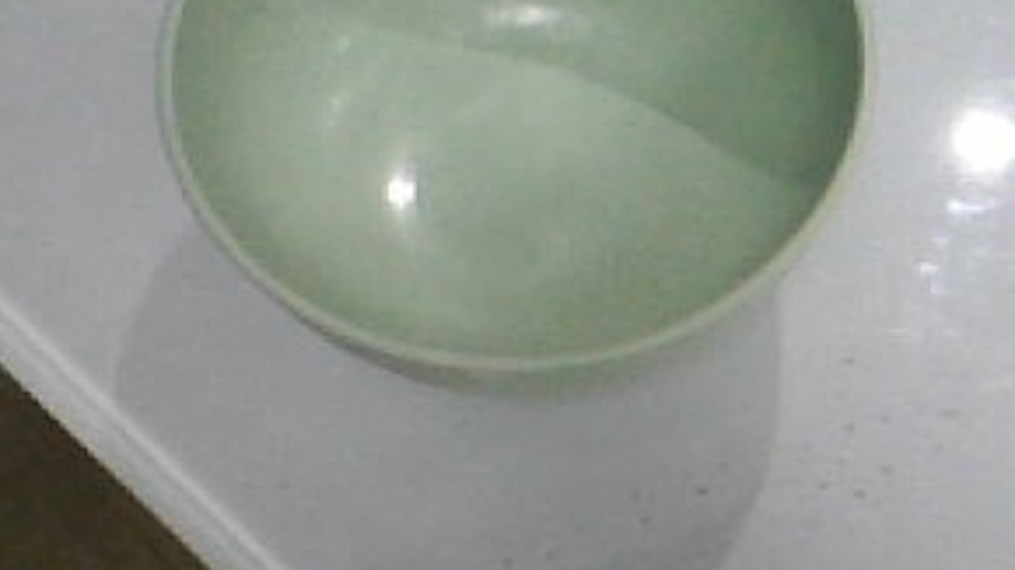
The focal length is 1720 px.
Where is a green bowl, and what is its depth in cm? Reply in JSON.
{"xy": [516, 71], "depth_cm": 38.9}
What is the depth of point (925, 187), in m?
0.385
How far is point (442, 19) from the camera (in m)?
0.377
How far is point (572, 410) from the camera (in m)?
0.358
